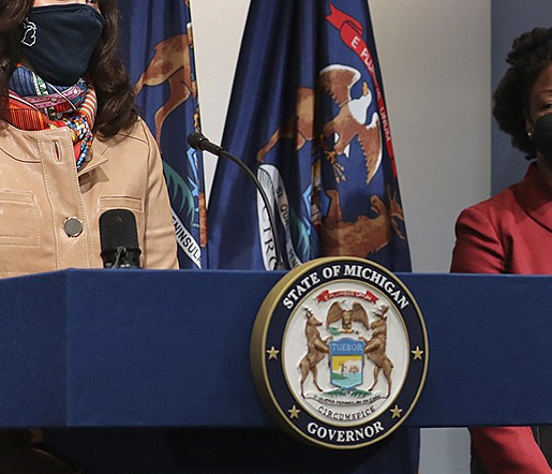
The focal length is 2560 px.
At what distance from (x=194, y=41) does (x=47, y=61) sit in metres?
3.36

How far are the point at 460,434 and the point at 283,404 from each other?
5.50 m

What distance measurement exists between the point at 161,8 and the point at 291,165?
658mm

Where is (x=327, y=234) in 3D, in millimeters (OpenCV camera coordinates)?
(138, -7, 6875)

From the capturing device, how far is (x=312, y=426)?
2817mm

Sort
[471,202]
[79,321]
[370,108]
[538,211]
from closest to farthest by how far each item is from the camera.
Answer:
[79,321] → [538,211] → [370,108] → [471,202]

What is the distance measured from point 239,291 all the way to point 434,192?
5.54m

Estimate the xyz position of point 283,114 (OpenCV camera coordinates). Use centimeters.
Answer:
(2, -34, 708)

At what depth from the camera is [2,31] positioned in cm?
434

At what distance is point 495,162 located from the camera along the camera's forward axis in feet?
27.7

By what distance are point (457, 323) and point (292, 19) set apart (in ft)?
13.7

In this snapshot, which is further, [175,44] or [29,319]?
[175,44]

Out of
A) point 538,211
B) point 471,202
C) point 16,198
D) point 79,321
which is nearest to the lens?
point 79,321

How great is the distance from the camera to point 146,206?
4457 mm

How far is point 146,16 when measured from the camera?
6562 millimetres

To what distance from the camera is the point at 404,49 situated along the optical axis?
8.27 m

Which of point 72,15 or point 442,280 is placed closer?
point 442,280

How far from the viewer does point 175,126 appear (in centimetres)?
651

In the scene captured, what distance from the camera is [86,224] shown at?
414cm

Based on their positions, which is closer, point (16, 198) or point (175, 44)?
point (16, 198)

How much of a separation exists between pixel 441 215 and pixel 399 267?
1.35 m

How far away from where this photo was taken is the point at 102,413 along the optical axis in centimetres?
269

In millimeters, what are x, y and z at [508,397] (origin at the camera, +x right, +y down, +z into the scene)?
(277, 191, 3052)
